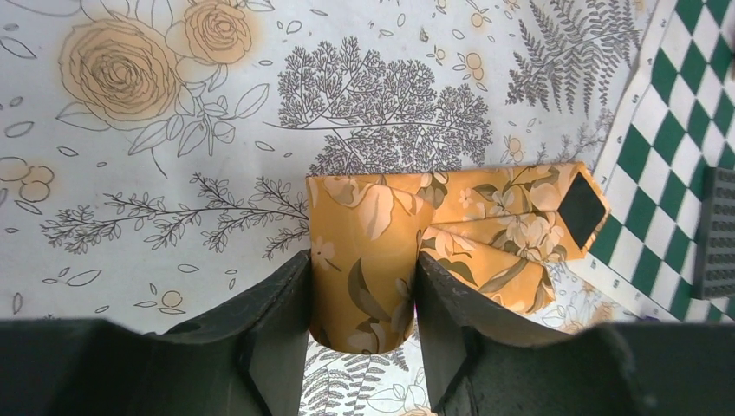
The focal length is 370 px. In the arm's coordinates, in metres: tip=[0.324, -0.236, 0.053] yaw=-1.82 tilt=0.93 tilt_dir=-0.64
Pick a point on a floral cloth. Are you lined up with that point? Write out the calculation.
Floral cloth: pixel (478, 217)
Where the gripper would land if lowered straight down: (363, 258)
Error right in the image ≈ 0.095 m
Error up in the image ≈ 0.013 m
Image right, in the arm's axes = (cos(yaw), sin(yaw)) = (cos(-1.82), sin(-1.82)) = (-0.247, -0.969)
Image up, in the arm's axes = (-sin(yaw), cos(yaw)) = (0.969, -0.247)
Move = error right × image right + error up × image up = 0.095 × (-0.247, -0.969) + 0.013 × (0.969, -0.247) = (-0.011, -0.095) m
New position = tip + move = (0.324, -0.236) + (-0.011, -0.095) = (0.313, -0.331) m
Distance to move = √((-0.011)² + (-0.095)²) = 0.096 m
Lined up (within 0.02 m)? 0.096 ≥ 0.02, so no
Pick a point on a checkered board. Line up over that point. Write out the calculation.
Checkered board: pixel (672, 132)
Where the gripper would land if lowered straight down: (363, 258)
Error right in the image ≈ 0.320 m
Error up in the image ≈ 0.084 m
Image right, in the arm's axes = (cos(yaw), sin(yaw)) = (cos(-1.82), sin(-1.82)) = (-0.247, -0.969)
Image up, in the arm's axes = (-sin(yaw), cos(yaw)) = (0.969, -0.247)
Move = error right × image right + error up × image up = 0.320 × (-0.247, -0.969) + 0.084 × (0.969, -0.247) = (0.002, -0.331) m
New position = tip + move = (0.324, -0.236) + (0.002, -0.331) = (0.326, -0.567) m
Distance to move = √(0.002² + (-0.331)²) = 0.331 m
Lined up before moving (within 0.02 m)? 0.331 ≥ 0.02, so no
